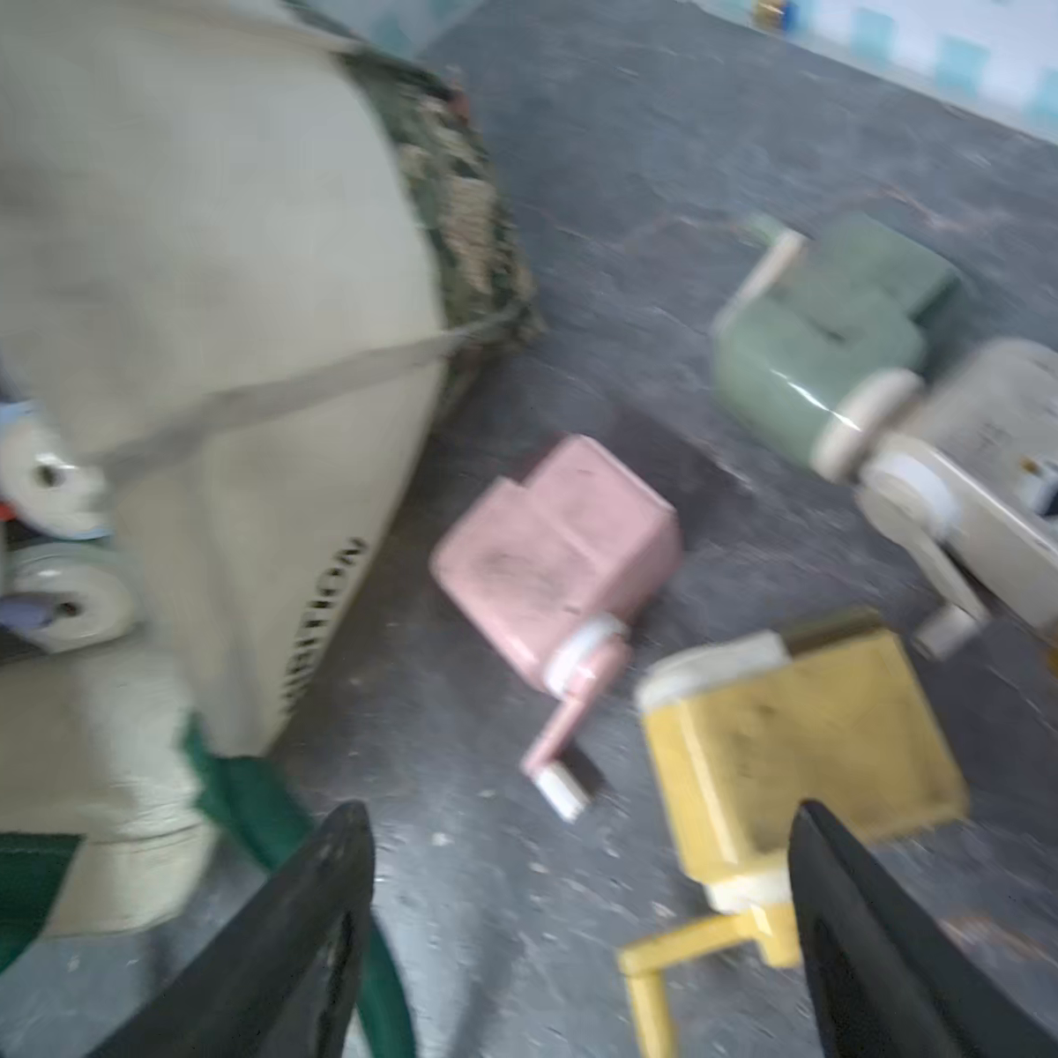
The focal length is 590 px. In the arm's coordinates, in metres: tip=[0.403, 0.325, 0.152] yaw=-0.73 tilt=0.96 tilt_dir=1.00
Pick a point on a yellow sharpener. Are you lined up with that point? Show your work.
Yellow sharpener: at (786, 718)
Going straight down, the gripper lands at: (668, 851)
Offset right in the picture ≈ 0.043 m
Offset up in the picture ≈ 0.036 m
Picture right, in the arm's axes = (cos(yaw), sin(yaw)) = (cos(-0.73), sin(-0.73)) = (0.745, -0.667)
Picture up, in the arm's axes = (-sin(yaw), cos(yaw)) = (0.667, 0.745)
Move = offset right × picture right + offset up × picture up = 0.043 × (0.745, -0.667) + 0.036 × (0.667, 0.745) = (0.056, -0.002) m
Goal = tip + move = (0.403, 0.325) + (0.056, -0.002) = (0.459, 0.323) m
Length of the move = √(0.056² + (-0.002)²) = 0.056 m
Lined up (within 0.02 m)? 0.056 ≥ 0.02, so no
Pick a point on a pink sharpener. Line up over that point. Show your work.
Pink sharpener: at (563, 548)
Going straight down, the gripper lands at: (668, 851)
Offset right in the picture ≈ -0.027 m
Offset up in the picture ≈ 0.090 m
Picture right, in the arm's axes = (cos(yaw), sin(yaw)) = (cos(-0.73), sin(-0.73)) = (0.745, -0.667)
Picture up, in the arm's axes = (-sin(yaw), cos(yaw)) = (0.667, 0.745)
Move = offset right × picture right + offset up × picture up = -0.027 × (0.745, -0.667) + 0.090 × (0.667, 0.745) = (0.040, 0.085) m
Goal = tip + move = (0.403, 0.325) + (0.040, 0.085) = (0.443, 0.410) m
Length of the move = √(0.040² + 0.085²) = 0.094 m
Lined up already (within 0.02 m)? 0.094 ≥ 0.02, so no
